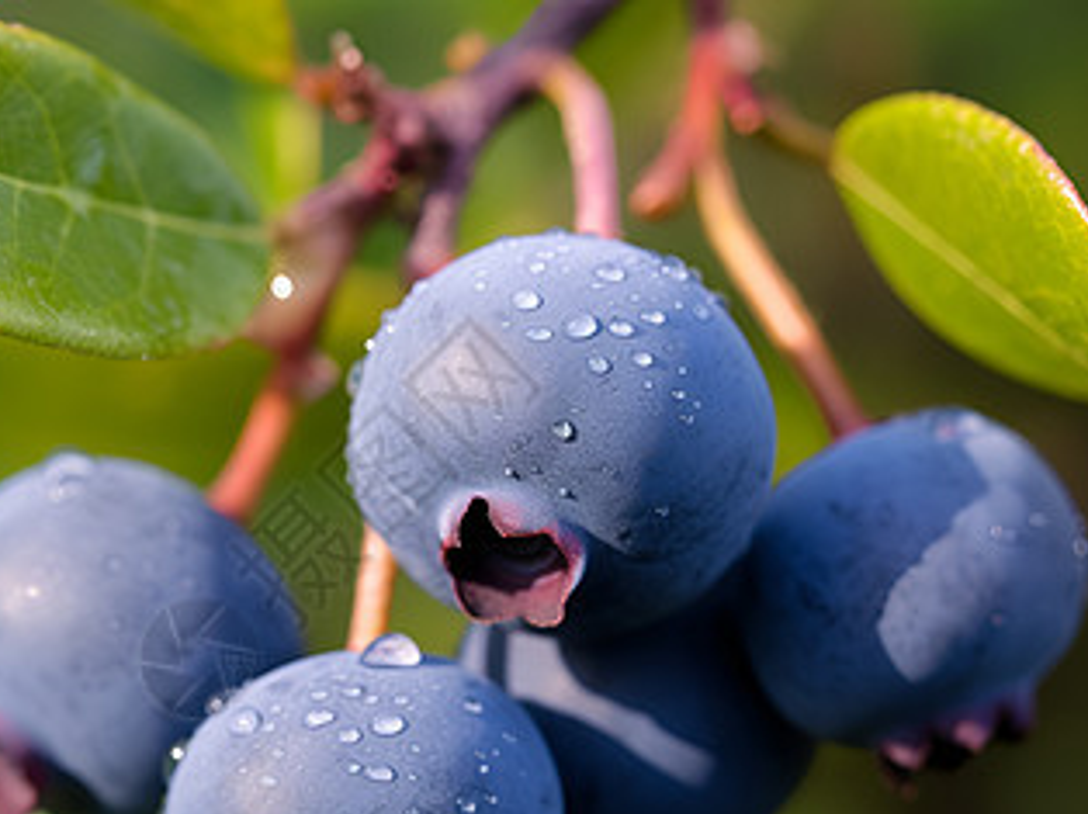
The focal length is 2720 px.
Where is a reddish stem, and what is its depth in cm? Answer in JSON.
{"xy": [774, 296], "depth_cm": 11.5}
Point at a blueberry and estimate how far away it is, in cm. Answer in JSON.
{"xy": [563, 434], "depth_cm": 8.8}
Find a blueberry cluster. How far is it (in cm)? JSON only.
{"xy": [552, 670], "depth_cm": 10.0}
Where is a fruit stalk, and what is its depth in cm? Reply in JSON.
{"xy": [587, 147], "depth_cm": 10.9}
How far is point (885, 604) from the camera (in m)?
0.10
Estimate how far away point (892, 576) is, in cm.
9.8
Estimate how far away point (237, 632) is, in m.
0.10
